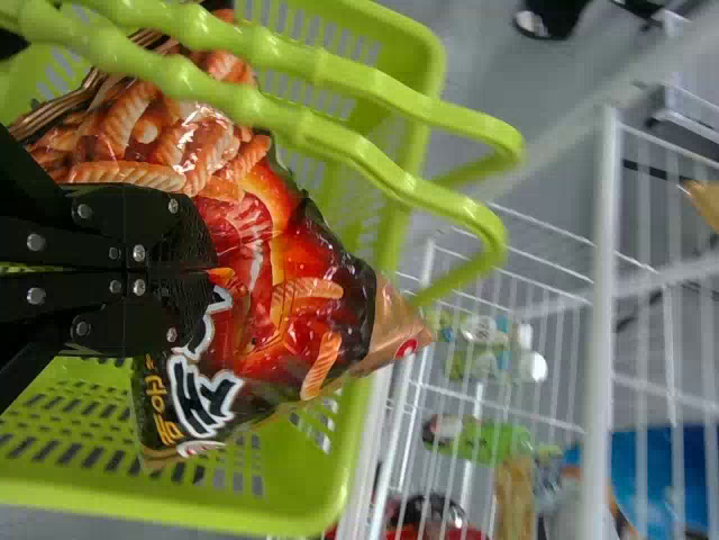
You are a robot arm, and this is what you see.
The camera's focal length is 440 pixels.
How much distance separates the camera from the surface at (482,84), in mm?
1692 millimetres.
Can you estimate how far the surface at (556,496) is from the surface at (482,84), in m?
1.599 metres.
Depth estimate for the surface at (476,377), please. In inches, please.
28.8 inches.
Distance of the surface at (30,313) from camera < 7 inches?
Yes.
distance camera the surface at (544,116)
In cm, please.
175.7 centimetres.
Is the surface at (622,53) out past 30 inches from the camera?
Yes.
